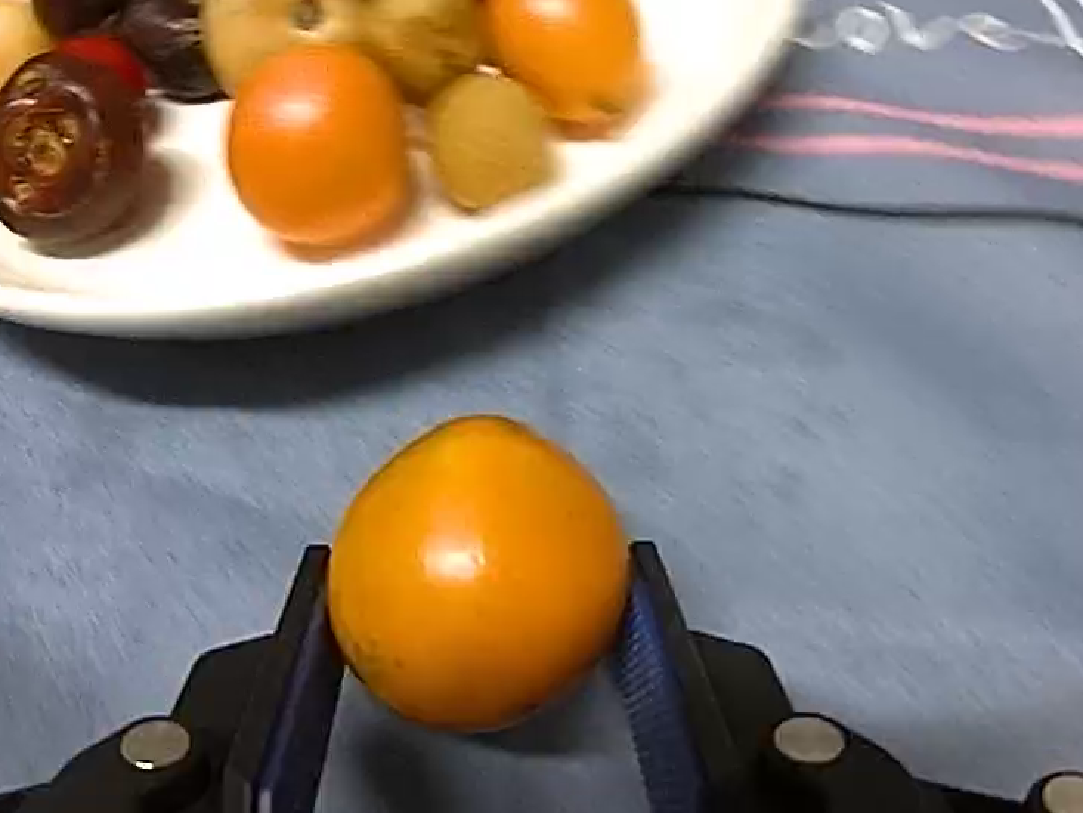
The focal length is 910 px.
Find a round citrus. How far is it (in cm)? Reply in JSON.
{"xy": [480, 571], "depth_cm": 10.0}
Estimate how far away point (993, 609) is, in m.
0.125
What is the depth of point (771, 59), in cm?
16.6
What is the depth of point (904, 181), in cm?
18.0
